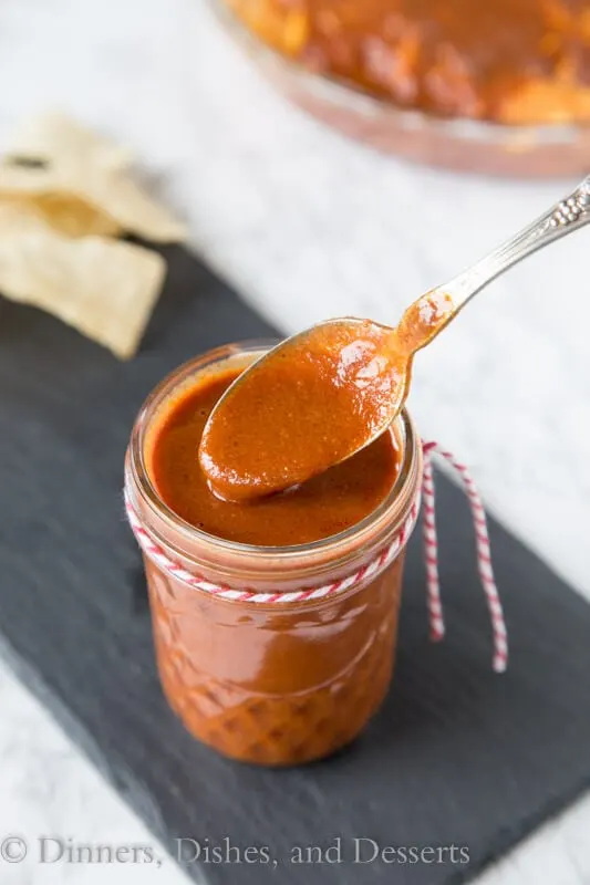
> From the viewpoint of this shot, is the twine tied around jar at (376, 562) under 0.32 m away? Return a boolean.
false
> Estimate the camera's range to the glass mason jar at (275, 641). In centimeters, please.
47.9 cm
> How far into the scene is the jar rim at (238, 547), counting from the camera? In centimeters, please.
45.3 cm
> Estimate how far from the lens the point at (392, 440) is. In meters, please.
0.487 m
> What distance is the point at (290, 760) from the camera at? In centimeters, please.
51.6 cm
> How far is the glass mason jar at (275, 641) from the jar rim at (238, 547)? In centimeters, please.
3.7 cm
